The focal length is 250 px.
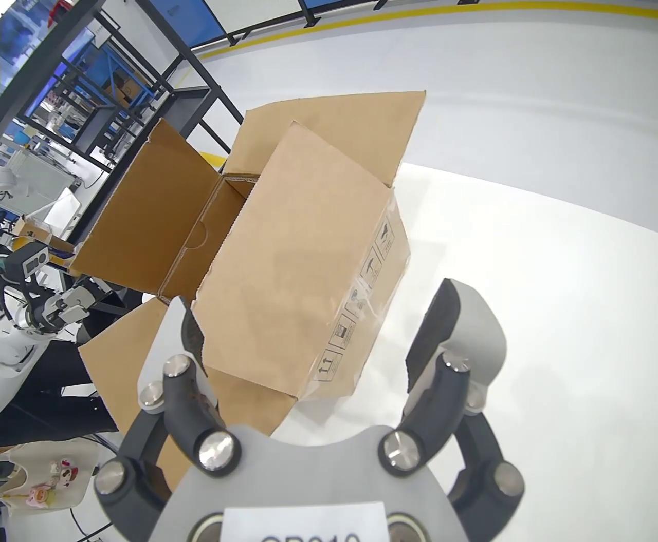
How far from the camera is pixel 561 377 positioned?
0.848 feet

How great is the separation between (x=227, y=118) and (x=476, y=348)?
105.67 inches

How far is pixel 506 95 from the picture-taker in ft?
3.51

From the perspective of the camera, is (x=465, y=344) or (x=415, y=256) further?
(x=415, y=256)

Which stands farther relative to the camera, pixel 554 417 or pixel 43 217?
pixel 43 217

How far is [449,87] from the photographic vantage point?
1.24m

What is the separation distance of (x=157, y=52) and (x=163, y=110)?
3740 millimetres

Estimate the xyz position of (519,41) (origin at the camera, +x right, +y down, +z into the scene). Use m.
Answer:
(1.088, -1.262, 1.139)

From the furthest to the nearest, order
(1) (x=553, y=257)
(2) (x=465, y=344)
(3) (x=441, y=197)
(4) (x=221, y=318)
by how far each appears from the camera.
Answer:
(3) (x=441, y=197) → (1) (x=553, y=257) → (4) (x=221, y=318) → (2) (x=465, y=344)

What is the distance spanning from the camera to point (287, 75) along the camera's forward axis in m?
2.03

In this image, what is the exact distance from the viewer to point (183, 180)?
1.271ft

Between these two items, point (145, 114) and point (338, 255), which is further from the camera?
point (145, 114)

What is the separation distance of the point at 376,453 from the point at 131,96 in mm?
4725

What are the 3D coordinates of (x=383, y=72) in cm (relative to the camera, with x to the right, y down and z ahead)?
(43.0, -132.1, 151.5)

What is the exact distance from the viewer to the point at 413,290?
36.7cm

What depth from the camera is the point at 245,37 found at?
2.82 meters

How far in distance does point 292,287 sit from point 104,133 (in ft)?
6.00

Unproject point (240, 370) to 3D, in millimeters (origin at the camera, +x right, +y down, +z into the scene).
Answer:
(-68, 86, 225)

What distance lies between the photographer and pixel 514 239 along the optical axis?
324 mm

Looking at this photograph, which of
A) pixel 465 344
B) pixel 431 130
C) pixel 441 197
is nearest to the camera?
pixel 465 344

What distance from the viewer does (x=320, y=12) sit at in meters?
2.15

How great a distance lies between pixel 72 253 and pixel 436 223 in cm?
92.5

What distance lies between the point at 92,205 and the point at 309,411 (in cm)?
105.6
